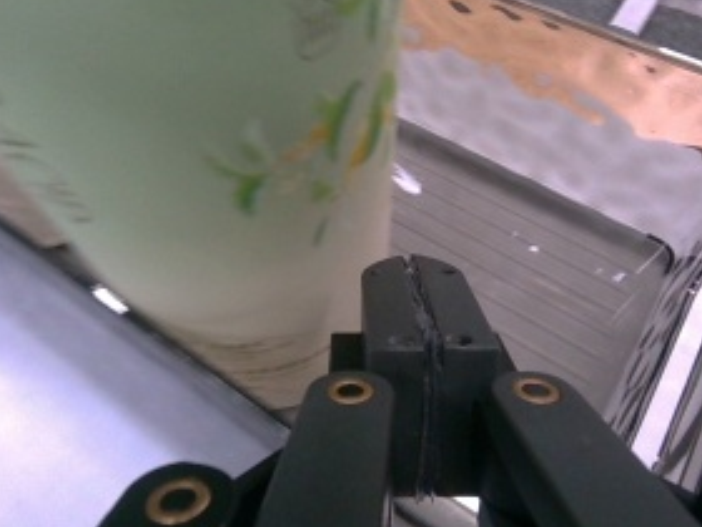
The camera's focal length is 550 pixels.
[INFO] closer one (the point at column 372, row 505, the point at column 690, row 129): The point at column 372, row 505
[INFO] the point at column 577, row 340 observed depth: 19.5 cm
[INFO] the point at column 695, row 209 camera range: 19.1 cm
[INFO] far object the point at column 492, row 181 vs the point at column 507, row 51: The point at column 492, row 181
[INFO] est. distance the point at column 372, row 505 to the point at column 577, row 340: 16.4 cm
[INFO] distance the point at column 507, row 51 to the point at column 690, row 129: 6.5 cm
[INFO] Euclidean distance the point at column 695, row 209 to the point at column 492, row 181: 7.6 cm
